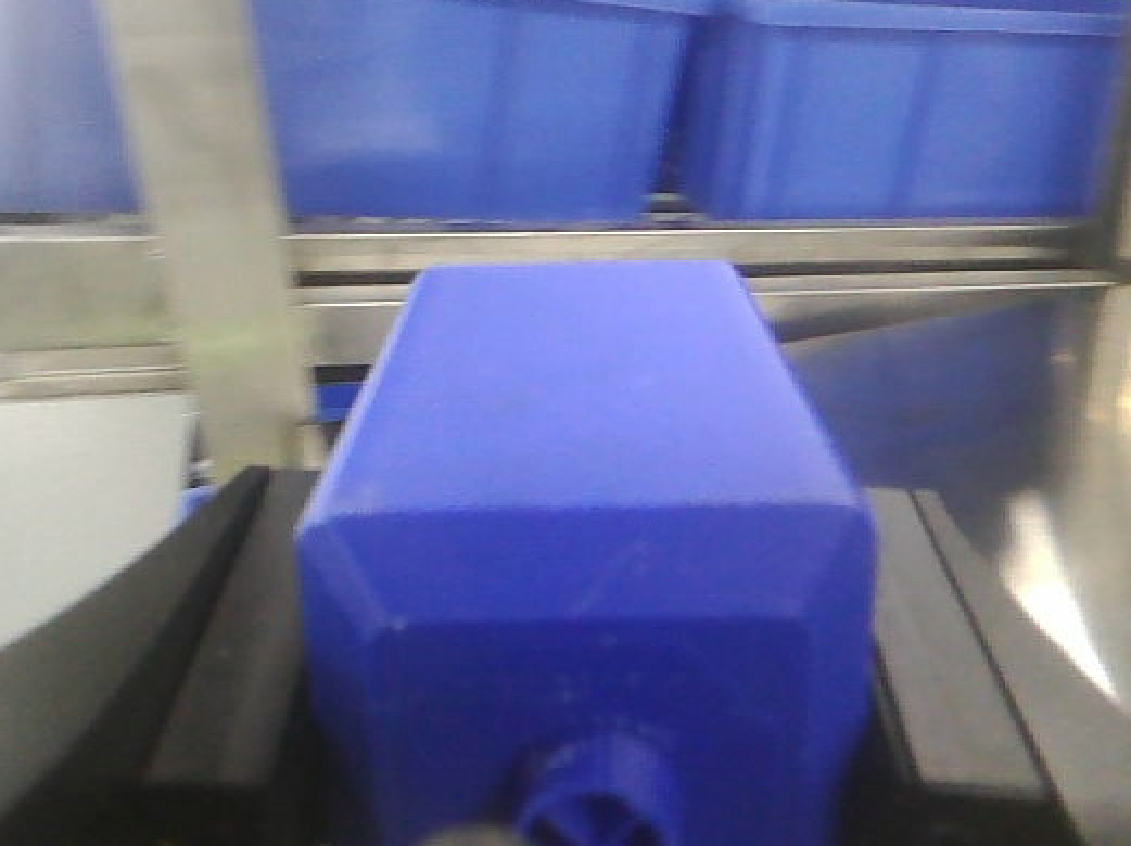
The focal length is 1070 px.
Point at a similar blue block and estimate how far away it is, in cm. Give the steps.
Pixel: (589, 543)
Edge pixels: (305, 575), (873, 575)
Size in the image = 873 - 305 = 568 px
Actual size ≈ 4.1 cm
Distance = focal length * actual size / size in the image = 1070 * 4.1 / 568 = 7.7 cm
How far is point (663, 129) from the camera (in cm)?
76.5
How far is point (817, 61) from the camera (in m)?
0.721
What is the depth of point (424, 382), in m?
0.096
